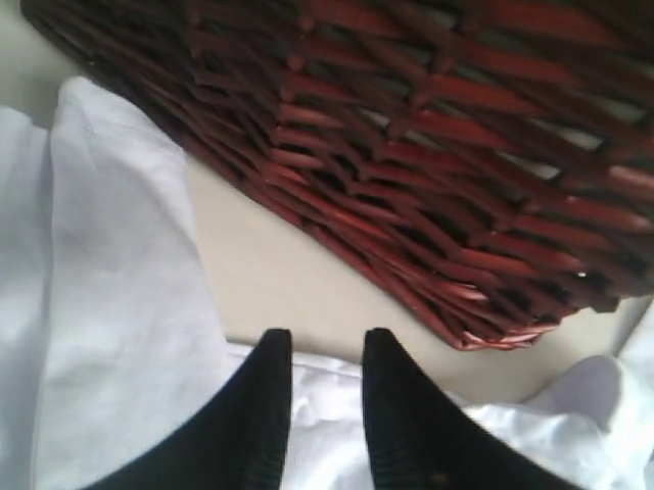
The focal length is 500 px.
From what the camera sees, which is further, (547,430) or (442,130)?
(547,430)

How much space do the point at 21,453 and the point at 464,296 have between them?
0.503 ft

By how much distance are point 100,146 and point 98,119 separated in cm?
1.2

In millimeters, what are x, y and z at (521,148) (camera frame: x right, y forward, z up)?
(49, 127, 19)

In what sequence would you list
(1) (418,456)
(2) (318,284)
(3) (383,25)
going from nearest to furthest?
(1) (418,456), (3) (383,25), (2) (318,284)

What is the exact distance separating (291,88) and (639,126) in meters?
0.092

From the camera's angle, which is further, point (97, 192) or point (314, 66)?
point (97, 192)

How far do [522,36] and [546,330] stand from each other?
12.6cm

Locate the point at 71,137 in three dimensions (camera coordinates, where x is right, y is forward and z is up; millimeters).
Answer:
(-96, 191, 33)

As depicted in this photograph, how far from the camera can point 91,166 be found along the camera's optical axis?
7.49 inches

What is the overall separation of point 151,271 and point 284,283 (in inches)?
2.12

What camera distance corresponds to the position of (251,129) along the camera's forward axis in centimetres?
18.6

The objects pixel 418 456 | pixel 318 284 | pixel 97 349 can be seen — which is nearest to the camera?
pixel 418 456

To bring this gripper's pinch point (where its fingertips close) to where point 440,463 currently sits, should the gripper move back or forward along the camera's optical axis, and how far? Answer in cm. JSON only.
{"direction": "back", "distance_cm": 5.4}

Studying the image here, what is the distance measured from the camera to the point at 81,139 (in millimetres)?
193

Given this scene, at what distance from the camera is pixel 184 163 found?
22.5 cm

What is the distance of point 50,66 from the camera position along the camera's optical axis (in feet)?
0.741

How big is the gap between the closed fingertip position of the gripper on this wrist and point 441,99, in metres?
0.071

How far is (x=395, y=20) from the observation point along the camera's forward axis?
0.390 ft

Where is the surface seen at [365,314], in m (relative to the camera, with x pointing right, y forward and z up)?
(0.017, 0.215, -0.038)

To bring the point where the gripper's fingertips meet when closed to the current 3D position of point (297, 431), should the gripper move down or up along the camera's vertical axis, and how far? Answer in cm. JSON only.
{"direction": "down", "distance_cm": 4.0}

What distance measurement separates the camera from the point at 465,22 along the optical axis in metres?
0.109

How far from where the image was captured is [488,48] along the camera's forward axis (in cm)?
11.0

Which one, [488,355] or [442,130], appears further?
[488,355]

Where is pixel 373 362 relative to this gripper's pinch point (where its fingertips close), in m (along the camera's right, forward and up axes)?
(0.008, -0.016, 0.005)

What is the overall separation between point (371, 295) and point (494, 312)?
0.052m

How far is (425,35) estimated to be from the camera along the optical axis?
0.116m
